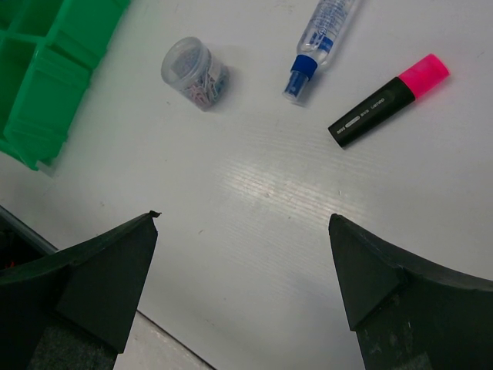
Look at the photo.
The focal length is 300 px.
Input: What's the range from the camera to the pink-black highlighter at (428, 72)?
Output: 9.7 in.
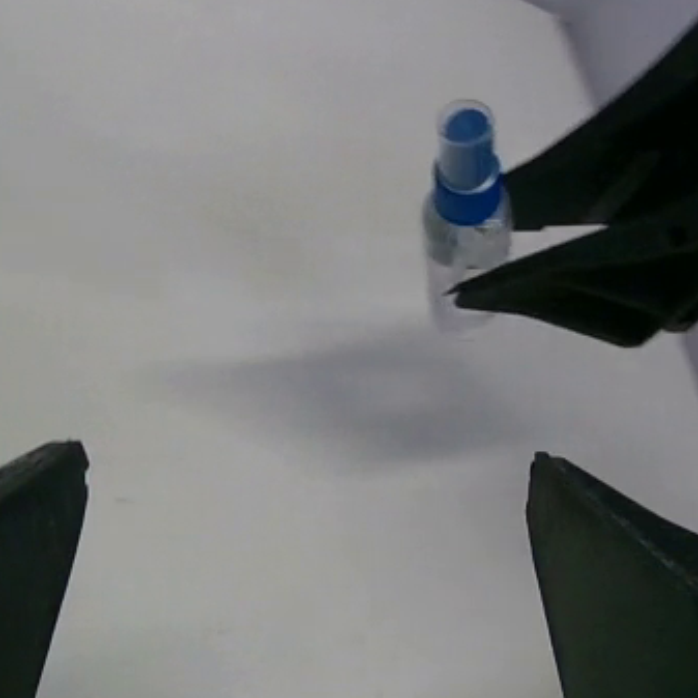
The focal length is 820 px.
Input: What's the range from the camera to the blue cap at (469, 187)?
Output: 10.2 in.
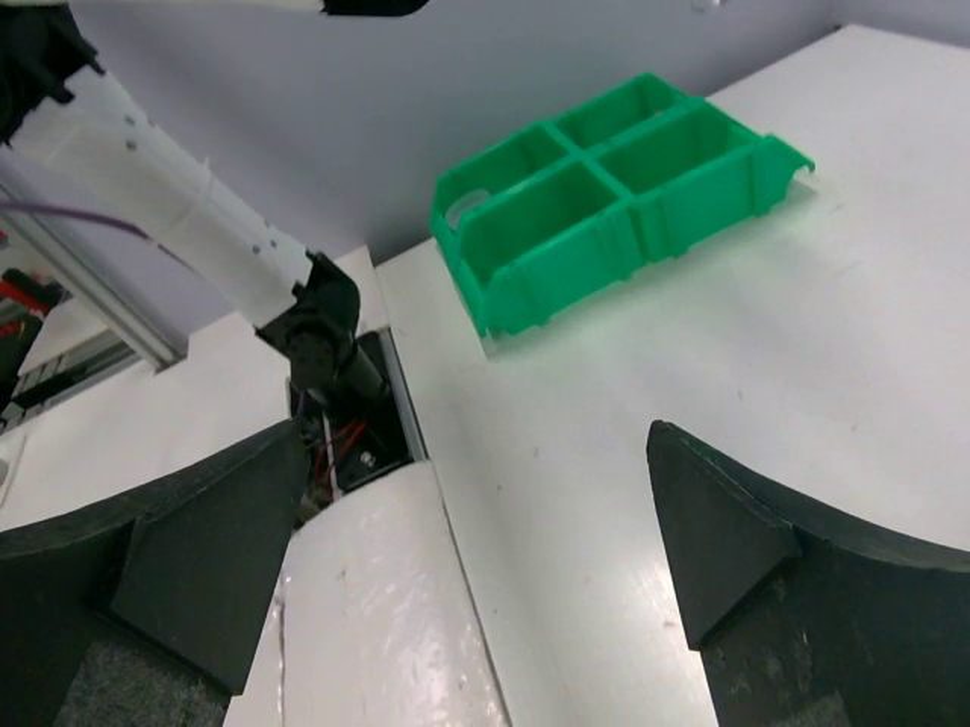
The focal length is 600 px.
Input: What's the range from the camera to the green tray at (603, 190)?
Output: 22.1 in.
